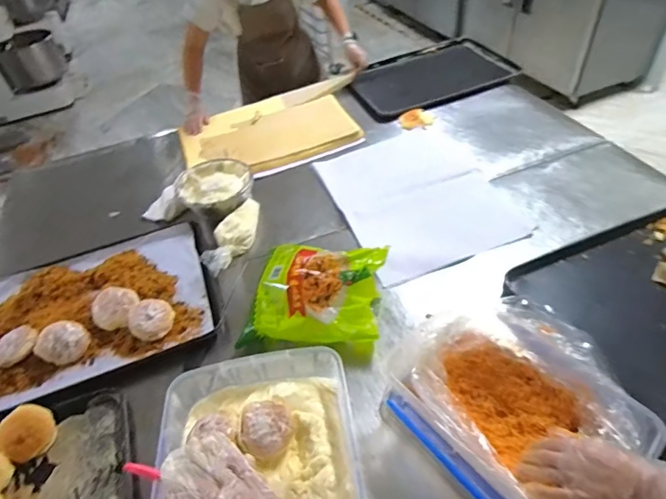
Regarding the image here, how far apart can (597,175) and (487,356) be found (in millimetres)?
685

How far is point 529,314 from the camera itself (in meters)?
0.76

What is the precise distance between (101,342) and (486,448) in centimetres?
78.6

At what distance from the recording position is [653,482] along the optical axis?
21.38 inches

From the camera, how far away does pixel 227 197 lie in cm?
115.0

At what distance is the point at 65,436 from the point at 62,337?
192 mm

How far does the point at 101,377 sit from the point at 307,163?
79.8 cm

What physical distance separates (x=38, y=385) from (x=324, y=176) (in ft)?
2.77

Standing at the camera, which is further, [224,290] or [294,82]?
[294,82]

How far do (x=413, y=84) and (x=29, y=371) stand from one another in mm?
1516

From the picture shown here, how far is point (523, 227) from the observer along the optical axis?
3.529 feet

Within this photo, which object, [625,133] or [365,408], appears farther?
[625,133]

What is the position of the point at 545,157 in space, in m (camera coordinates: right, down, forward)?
(0.604, -0.261, 1.250)

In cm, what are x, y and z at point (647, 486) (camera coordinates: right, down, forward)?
(38.1, 28.6, 54.4)

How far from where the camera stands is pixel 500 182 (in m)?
1.20

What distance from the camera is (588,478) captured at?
22.39 inches

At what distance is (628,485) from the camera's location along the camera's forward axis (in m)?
0.55

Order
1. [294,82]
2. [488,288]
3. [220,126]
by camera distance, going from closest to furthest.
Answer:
[488,288]
[220,126]
[294,82]

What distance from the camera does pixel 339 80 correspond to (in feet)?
5.36

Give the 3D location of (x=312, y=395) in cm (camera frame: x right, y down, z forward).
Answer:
(-3.5, 24.6, 75.2)

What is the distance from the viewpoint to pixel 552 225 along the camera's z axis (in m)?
1.07

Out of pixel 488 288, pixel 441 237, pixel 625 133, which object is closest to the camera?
pixel 488 288

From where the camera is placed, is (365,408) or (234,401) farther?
(365,408)
